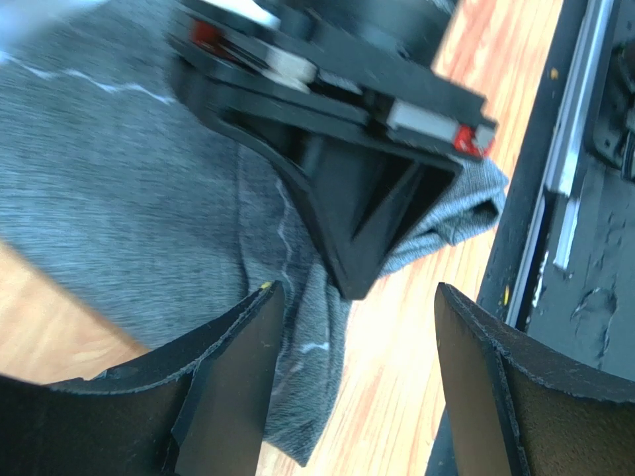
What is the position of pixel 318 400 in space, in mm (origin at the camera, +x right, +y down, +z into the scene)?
(1, 69, 183)

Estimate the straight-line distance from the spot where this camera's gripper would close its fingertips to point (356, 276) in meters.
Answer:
0.042

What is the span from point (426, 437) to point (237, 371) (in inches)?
6.19

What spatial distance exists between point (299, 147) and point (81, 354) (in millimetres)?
122

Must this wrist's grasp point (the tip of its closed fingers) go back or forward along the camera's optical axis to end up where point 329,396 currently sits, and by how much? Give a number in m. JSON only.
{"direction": "forward", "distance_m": 0.042}

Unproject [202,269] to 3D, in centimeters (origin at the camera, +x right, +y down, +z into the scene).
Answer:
(-5.1, 1.4, 19.8)

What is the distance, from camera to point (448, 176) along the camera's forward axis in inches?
6.58

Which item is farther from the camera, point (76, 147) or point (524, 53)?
point (524, 53)

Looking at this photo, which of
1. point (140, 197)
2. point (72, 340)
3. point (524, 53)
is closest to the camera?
point (72, 340)

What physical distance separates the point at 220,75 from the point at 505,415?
98 millimetres

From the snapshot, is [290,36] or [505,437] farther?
[290,36]

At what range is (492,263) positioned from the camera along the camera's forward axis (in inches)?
10.23

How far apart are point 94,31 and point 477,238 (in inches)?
8.94

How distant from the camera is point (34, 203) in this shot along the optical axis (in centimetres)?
18.6

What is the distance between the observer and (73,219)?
0.189m

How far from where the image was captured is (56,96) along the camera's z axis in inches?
7.83

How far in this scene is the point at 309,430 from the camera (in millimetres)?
181

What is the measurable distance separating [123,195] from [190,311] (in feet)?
0.193

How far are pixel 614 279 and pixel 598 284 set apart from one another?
1.8 centimetres

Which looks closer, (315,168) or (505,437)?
(505,437)

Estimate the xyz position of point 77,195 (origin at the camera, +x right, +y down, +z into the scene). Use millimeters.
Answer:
(-101, -18, 192)

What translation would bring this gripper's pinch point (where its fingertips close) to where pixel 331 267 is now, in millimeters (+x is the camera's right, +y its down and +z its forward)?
(-8, -8, 33)

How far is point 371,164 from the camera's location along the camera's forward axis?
0.159m

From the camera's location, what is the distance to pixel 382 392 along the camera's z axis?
21.3 centimetres

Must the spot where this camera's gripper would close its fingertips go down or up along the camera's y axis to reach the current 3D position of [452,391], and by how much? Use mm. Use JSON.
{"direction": "down", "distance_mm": 23}

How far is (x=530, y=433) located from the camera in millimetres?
64

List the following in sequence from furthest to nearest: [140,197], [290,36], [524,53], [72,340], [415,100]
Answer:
[524,53] → [140,197] → [72,340] → [415,100] → [290,36]
